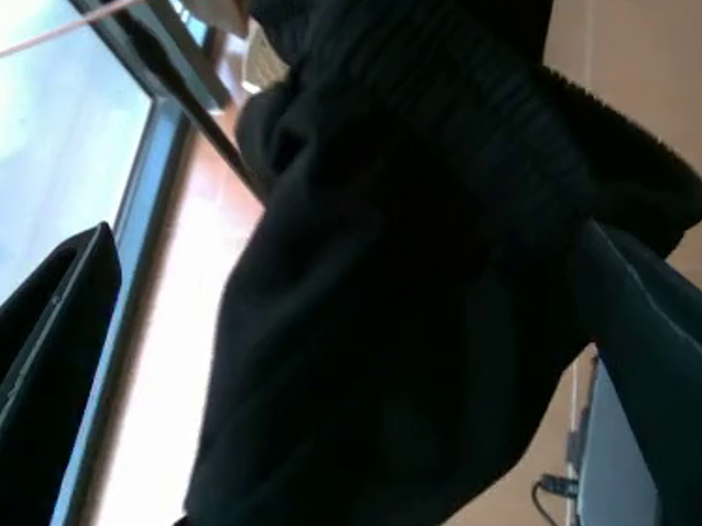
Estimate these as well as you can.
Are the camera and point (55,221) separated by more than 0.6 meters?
yep
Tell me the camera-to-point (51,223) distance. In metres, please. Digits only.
1.26
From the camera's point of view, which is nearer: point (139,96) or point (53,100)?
point (53,100)
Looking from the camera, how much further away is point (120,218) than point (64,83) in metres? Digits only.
0.21
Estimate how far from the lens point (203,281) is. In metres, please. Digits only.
1.39
